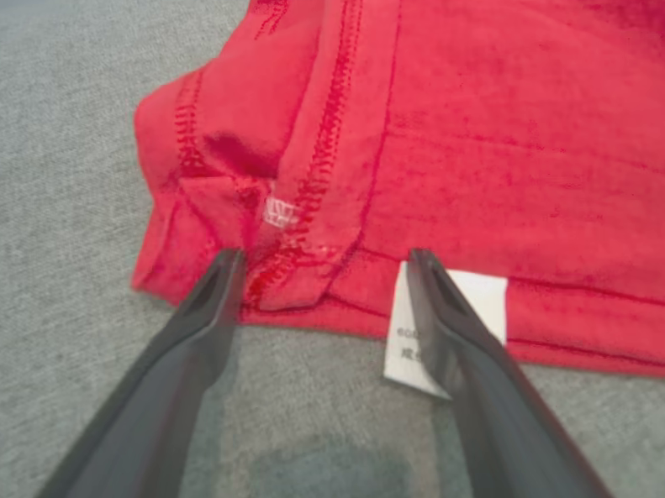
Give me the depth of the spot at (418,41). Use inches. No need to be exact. The spot at (418,41) sits about 5 inches away.
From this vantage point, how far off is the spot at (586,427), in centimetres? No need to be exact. Somewhere near 9 centimetres.
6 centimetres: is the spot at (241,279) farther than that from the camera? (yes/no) yes
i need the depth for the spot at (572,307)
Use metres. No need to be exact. It's about 0.10 metres away.
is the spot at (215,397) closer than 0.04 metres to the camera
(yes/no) no
